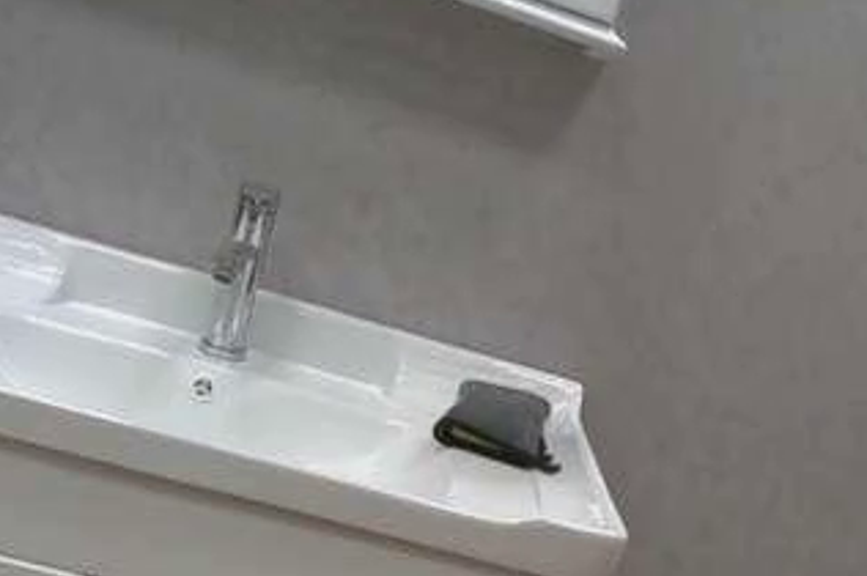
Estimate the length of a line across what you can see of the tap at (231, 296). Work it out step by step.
Physical span ~ 19.1 cm
Edges: (219, 358), (256, 184)
Span in the image = sqrt((256 - 219)**2 + (358 - 184)**2) = 178 px
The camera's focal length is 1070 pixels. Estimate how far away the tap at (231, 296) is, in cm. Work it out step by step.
Distance from the camera = focal length * physical span / span in the image = 1070 * 19.1 / 178 = 114.8 cm
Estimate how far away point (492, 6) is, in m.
1.06
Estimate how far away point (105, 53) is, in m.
1.13
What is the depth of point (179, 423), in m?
1.08
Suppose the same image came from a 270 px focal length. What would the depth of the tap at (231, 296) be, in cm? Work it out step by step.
Distance from the camera = focal length * physical span / span in the image = 270 * 19.1 / 178 = 29.0 cm
